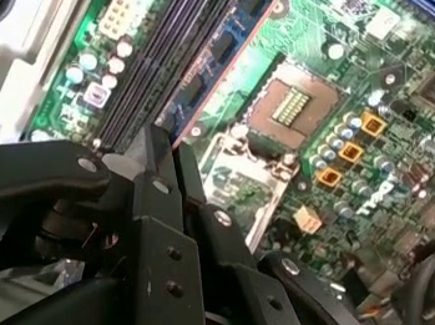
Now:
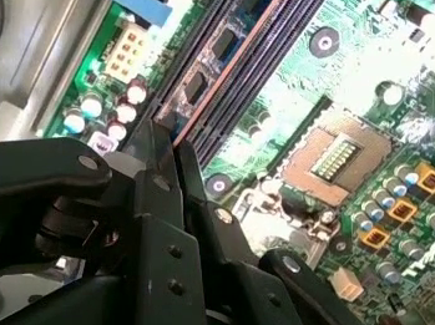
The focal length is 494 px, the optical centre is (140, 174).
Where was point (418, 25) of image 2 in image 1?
out of view
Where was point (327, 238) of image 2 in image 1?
[288, 177]
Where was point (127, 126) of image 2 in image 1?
[117, 76]
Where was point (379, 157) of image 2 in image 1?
[328, 105]
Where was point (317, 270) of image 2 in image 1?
[282, 209]
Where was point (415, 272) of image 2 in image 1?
[368, 210]
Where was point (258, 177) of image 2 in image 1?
[228, 123]
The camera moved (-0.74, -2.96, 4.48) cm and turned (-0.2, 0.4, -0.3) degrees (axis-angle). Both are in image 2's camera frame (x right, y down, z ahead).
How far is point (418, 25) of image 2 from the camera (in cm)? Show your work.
Same point in image 1: out of view, so can't triangulate
Depth ≈ 19.1 cm
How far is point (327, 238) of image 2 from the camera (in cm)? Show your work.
Same point in image 1: (288, 177)
Lens distortion: small
Without the rotation = (288, 177) rotated by (0.2, -0.4, 0.3) degrees = (284, 176)
Parallax in y = 176 - 238 = -62 px
Pixels from centre = 176 - 174 = 2 px
Depth = (focal length · move down - pixels from centre · move ahead) / parallax = (494 · (-2.96) - 2 · 4.48) / (-62) = (-1462.24 - 8.96) / (-62) = -1471.2 / (-62) = 23.7 cm
